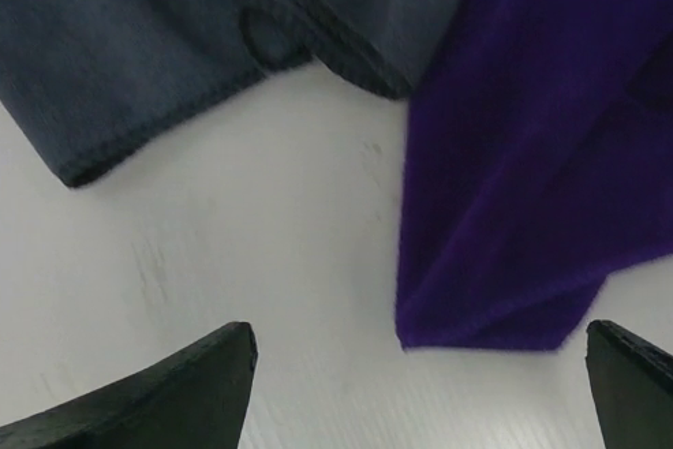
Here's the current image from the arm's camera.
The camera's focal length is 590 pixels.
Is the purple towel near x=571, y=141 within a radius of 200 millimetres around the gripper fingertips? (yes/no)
Yes
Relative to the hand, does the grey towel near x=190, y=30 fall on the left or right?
left
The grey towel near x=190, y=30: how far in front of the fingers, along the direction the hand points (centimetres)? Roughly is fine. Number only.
12
